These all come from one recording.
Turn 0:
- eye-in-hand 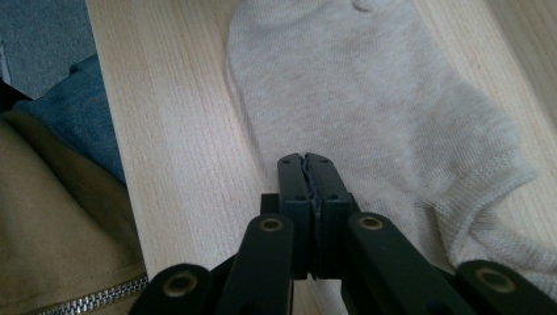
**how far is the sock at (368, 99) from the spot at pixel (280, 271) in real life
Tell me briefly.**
Straight line: 9.0 centimetres.

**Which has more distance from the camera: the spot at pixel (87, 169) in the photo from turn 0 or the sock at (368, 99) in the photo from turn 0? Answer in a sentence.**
The spot at pixel (87, 169) in the photo from turn 0 sits farther back.

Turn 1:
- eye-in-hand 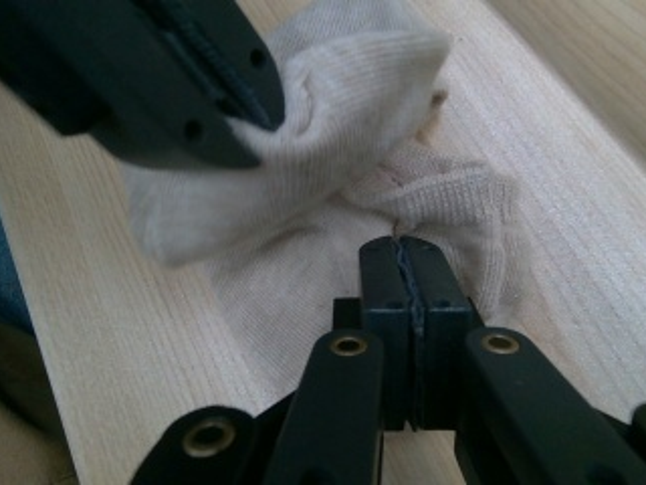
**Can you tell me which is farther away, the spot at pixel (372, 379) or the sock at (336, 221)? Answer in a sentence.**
It's the sock at (336, 221).

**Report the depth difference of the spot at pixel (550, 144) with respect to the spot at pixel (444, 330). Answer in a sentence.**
My estimate is 5.6 centimetres.

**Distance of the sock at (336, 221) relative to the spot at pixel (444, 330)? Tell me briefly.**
Close to 5.0 centimetres.

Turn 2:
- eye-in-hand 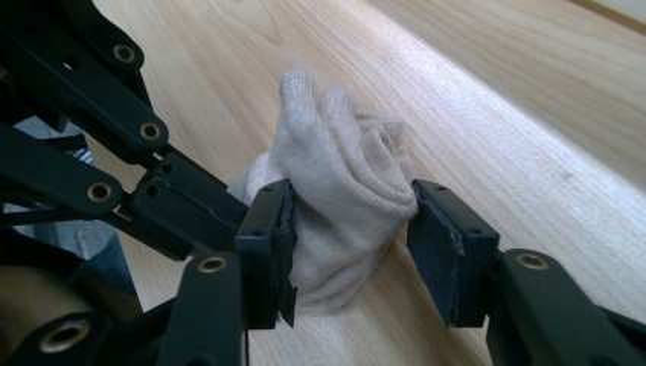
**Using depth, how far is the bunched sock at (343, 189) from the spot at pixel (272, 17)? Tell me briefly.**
About 14.1 centimetres.

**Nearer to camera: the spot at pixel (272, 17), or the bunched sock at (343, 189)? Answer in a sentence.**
The bunched sock at (343, 189) is nearer the lens.

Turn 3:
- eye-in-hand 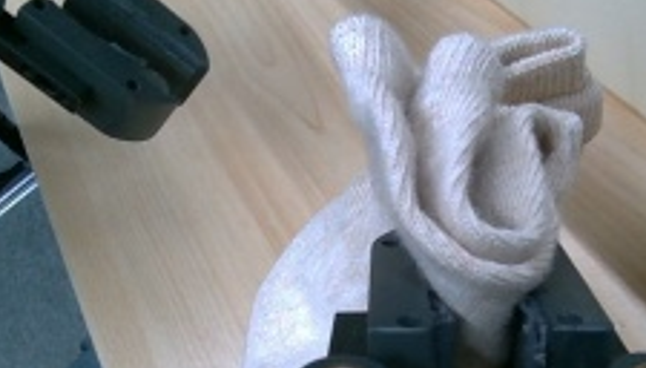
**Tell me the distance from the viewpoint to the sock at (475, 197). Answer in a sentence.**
It's about 8.2 centimetres away.

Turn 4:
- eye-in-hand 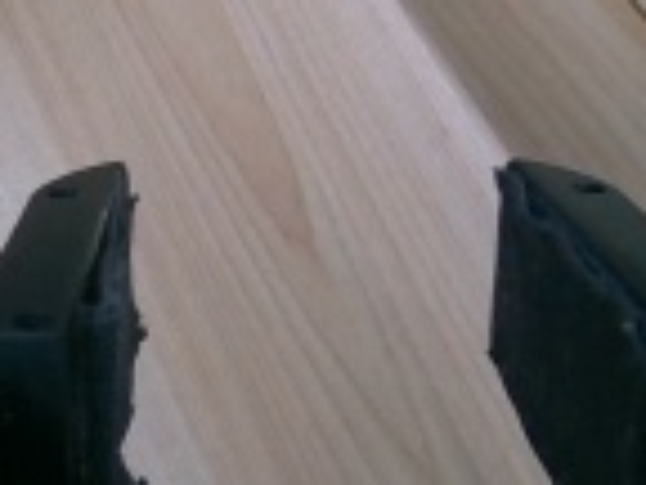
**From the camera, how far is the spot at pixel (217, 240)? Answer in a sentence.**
The depth is 21.1 centimetres.

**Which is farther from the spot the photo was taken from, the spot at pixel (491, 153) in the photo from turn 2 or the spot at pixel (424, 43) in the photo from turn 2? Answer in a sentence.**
The farther one is the spot at pixel (424, 43) in the photo from turn 2.

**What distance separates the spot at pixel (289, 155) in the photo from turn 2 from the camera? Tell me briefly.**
Estimated at 8.6 centimetres.

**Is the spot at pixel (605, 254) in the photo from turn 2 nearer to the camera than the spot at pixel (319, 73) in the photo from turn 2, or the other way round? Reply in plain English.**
The spot at pixel (605, 254) in the photo from turn 2, I think.

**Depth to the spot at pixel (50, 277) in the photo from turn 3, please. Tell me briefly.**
125.7 centimetres or so.

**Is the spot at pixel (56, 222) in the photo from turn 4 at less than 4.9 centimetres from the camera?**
No

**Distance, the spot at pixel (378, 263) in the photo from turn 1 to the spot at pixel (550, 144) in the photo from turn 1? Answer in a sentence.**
They're about 7.3 centimetres apart.

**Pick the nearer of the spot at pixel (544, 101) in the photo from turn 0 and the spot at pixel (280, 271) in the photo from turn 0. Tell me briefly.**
The spot at pixel (280, 271) in the photo from turn 0.

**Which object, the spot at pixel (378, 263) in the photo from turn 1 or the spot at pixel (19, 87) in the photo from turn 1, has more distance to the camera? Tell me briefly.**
The spot at pixel (378, 263) in the photo from turn 1.

